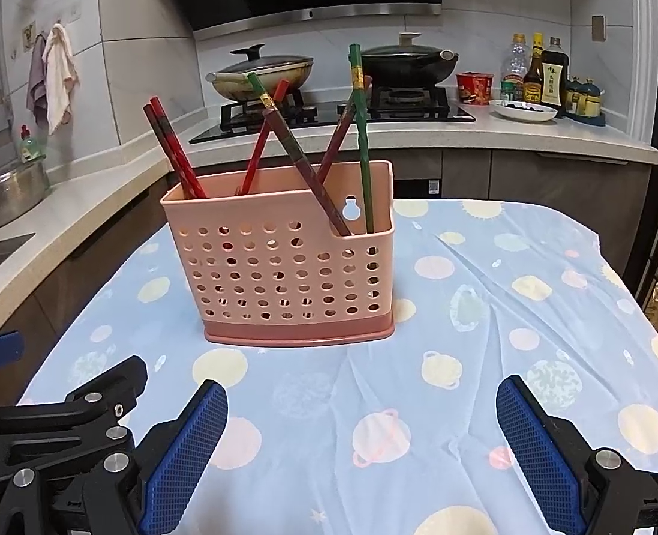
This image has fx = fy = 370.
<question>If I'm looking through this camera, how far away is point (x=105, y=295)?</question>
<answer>44.0 cm.</answer>
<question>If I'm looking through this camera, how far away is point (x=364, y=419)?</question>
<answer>25.8 cm.</answer>
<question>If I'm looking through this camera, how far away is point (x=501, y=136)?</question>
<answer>74.9 cm.</answer>
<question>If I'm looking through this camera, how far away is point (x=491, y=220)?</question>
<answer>49.6 cm.</answer>
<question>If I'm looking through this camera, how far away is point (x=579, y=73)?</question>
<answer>101.5 cm.</answer>
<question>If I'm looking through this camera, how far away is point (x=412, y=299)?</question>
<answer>37.2 cm.</answer>
